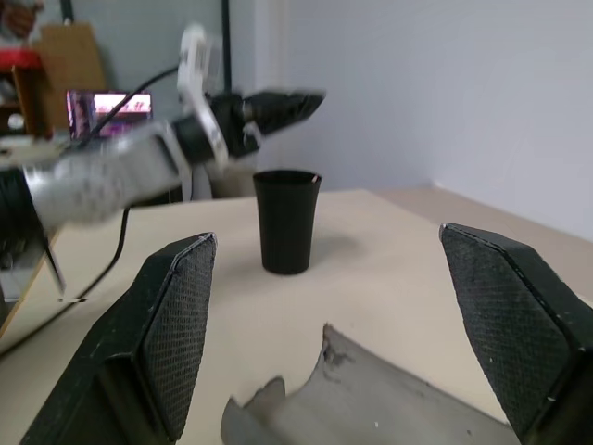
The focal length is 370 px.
**Question:** Given 17 cm, is pixel (507,325) nearer the camera than that? Reply YES or NO.
**Answer:** YES

**Question:** What is the distance between the camera and pixel (164,405)?
**Answer:** approx. 6.4 cm

**Question:** Camera-wise, the cup at (288,223) or the case at (372,398), which is closer?
**Answer:** the case

**Question:** At what distance from the camera does pixel (189,105) appear?
**Answer:** approx. 31.2 cm

**Question:** How much more remote from the camera is pixel (424,390) than pixel (198,288)?
**Answer:** approx. 13.6 cm

**Question:** How much distance separates the camera from pixel (133,153)?
**Answer:** approx. 30.5 cm

**Question:** Tell me the distance from the camera to pixel (121,206).
**Answer:** approx. 31.9 cm

